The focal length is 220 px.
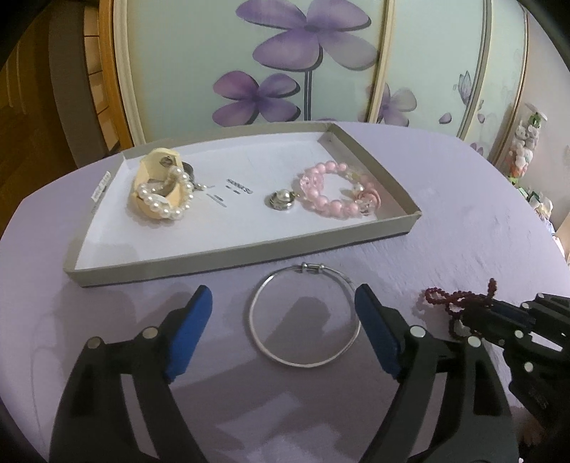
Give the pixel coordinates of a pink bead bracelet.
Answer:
(331, 208)

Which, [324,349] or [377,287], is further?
[377,287]

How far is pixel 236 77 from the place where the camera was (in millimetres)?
504

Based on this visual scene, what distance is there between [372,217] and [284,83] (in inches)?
22.99

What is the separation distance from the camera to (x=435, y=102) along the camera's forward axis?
739 millimetres

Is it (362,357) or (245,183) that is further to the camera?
(245,183)

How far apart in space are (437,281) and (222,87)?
2.188ft

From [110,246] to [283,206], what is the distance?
0.536ft

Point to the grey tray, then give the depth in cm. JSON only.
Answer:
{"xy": [249, 254], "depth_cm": 13.6}

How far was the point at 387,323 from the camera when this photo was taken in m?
0.076

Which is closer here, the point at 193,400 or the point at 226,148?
the point at 193,400

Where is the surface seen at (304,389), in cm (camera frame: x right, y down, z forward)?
(1.1, 8.6, 9.7)

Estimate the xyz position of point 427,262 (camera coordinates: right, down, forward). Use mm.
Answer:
(123, 26, 157)

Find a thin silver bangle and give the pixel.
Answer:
[312, 268]

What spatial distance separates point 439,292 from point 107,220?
0.306m

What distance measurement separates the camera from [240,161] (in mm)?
239

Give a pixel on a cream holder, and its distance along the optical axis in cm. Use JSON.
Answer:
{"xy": [150, 171], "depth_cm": 19.4}

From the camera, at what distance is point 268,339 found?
0.117 metres

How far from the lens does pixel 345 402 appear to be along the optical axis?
0.091m

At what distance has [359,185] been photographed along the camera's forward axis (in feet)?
0.657

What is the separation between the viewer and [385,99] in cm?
69.9

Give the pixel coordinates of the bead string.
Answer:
(442, 299)

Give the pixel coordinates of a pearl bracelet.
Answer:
[167, 210]
